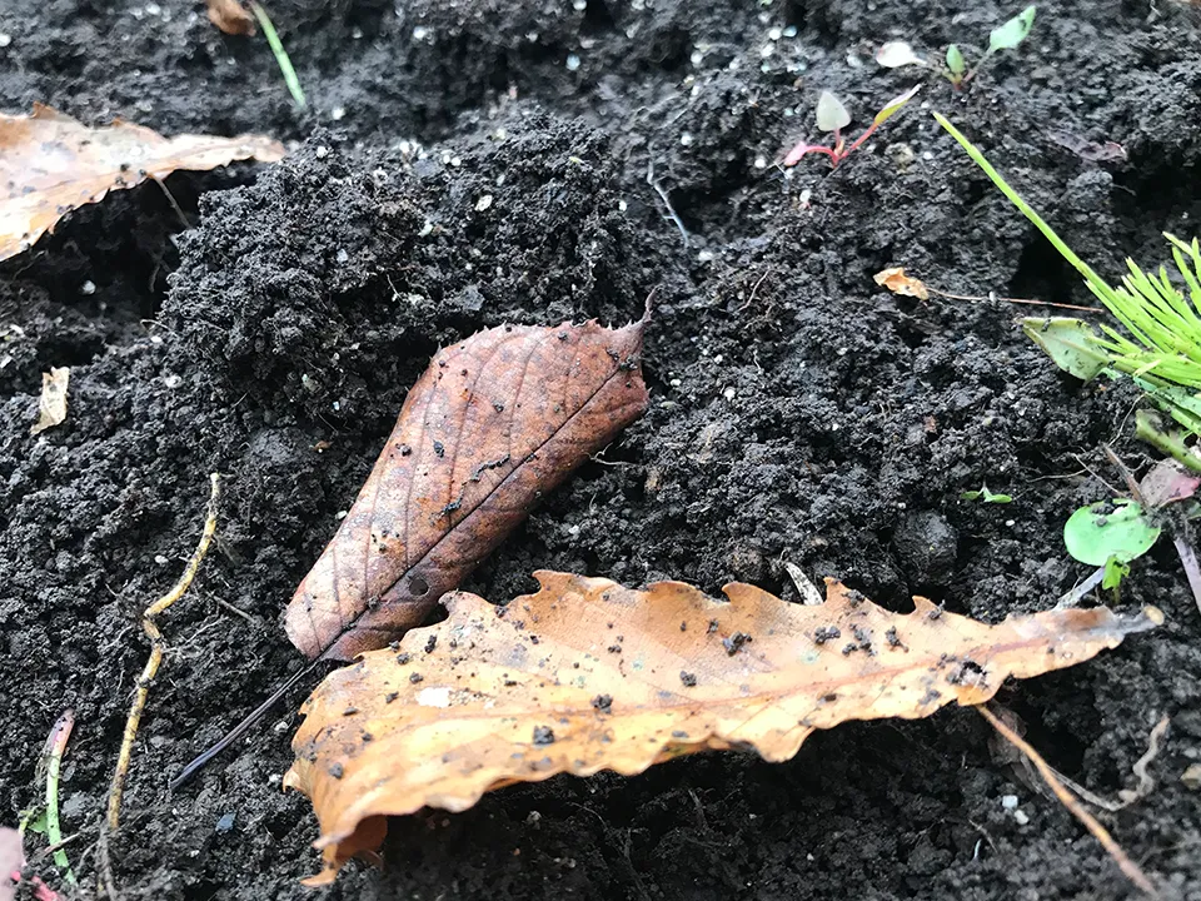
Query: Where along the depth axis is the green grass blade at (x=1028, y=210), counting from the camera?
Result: 19.3 cm.
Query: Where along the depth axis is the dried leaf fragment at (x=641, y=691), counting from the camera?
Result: 16.8 cm.
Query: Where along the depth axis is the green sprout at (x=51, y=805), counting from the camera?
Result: 18.0 cm.
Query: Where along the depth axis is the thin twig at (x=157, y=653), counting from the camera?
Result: 18.6 cm.
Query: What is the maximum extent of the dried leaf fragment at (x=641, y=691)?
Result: 10.3 cm.
